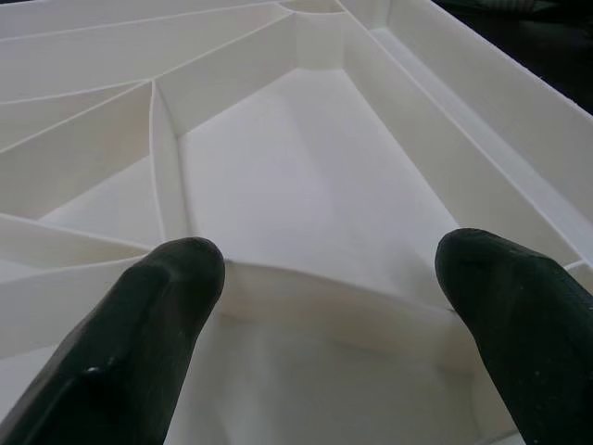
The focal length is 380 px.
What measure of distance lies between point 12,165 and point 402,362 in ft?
0.537

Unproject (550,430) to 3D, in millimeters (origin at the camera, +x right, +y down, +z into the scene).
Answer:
(42, 34, 61)

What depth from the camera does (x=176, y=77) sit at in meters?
0.180

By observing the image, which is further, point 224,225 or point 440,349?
point 224,225

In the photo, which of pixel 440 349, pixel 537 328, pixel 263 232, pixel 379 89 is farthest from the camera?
pixel 379 89

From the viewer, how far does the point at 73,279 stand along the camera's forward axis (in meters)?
0.106

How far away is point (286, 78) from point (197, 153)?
84mm

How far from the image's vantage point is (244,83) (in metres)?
0.214

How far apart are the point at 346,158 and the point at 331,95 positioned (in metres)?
0.058

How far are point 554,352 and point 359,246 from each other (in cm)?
8.8

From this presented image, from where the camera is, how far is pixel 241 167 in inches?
7.07

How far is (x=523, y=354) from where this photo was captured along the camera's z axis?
6.7cm

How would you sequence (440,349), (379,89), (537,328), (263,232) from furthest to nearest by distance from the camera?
(379,89) → (263,232) → (440,349) → (537,328)

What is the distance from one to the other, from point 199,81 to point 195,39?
45 mm

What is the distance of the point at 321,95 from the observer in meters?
0.219

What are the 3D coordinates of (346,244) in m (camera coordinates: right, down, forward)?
(0.018, 0.008, 0.146)

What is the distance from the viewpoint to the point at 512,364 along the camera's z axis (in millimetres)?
71

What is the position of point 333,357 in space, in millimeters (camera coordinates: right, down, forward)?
(10, 41, 114)

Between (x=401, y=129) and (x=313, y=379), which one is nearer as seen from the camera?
(x=313, y=379)

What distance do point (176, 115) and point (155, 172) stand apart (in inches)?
2.08

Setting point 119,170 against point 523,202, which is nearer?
point 523,202

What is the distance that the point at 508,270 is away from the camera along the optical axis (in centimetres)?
7.2

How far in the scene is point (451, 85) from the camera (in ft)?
0.682
